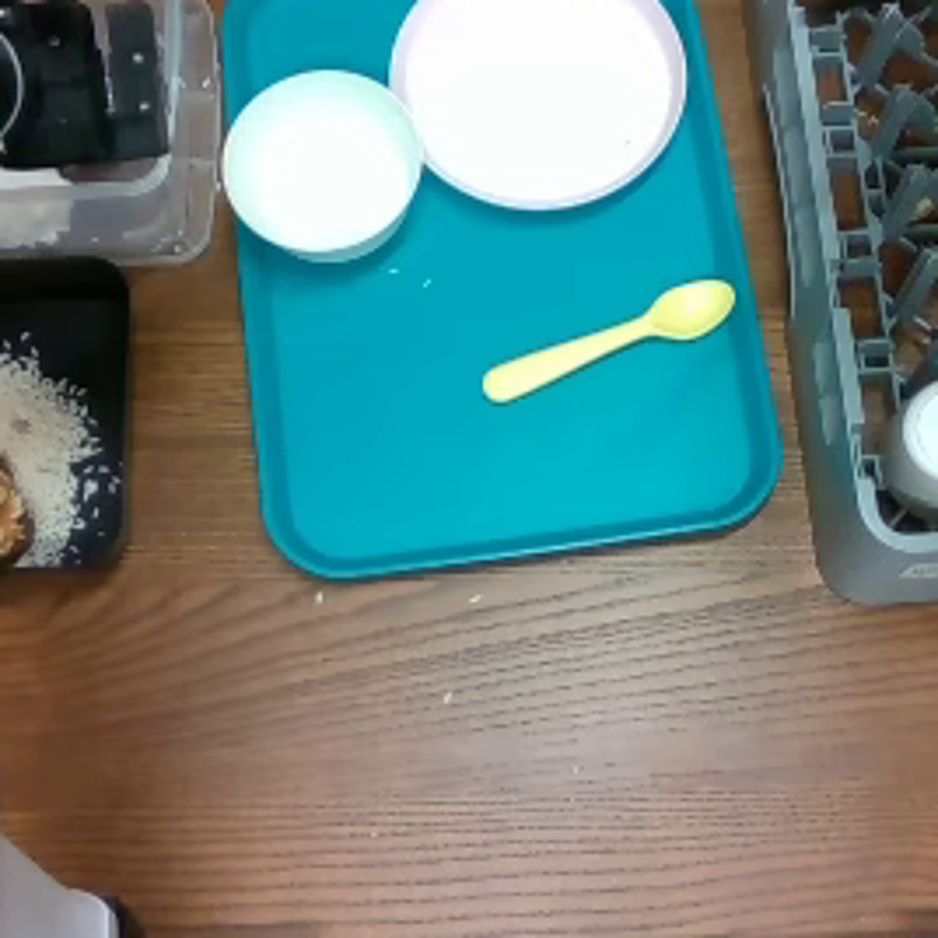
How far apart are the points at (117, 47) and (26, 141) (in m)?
0.06
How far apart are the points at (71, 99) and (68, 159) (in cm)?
2.6
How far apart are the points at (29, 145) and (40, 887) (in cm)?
30.2
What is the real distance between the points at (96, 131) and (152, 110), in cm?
2.9
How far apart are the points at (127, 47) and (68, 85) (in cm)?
3.3
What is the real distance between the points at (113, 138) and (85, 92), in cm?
2.7
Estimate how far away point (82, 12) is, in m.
0.67
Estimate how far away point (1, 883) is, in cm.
57.4
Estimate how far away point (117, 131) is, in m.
0.69
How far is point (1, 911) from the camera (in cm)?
57.1
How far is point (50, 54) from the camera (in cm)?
67.6
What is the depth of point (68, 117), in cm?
67.7
